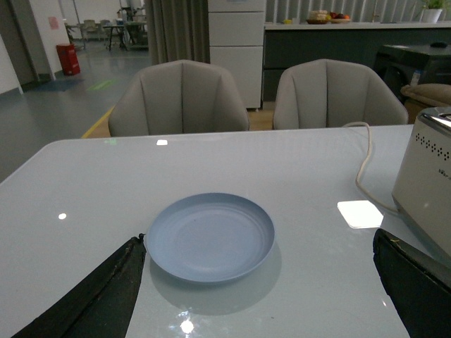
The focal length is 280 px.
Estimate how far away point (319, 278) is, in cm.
38.7
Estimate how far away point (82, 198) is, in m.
0.57
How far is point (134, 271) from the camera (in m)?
0.10
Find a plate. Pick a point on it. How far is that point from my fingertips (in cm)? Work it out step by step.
Where the fingertips would meet: at (250, 232), depth: about 10.2 cm
Plate: at (210, 237), depth: about 45.6 cm
Forward = object depth - fingertip depth = 45.6 - 10.2 = 35.4 cm
Right of the fingertips: about -3.4 cm
Down from the fingertips: about 8.3 cm
Distance = sqrt(forward^2 + right^2 + down^2) = sqrt(35.4^2 + (-3.4)^2 + 8.3^2) = 36.5 cm
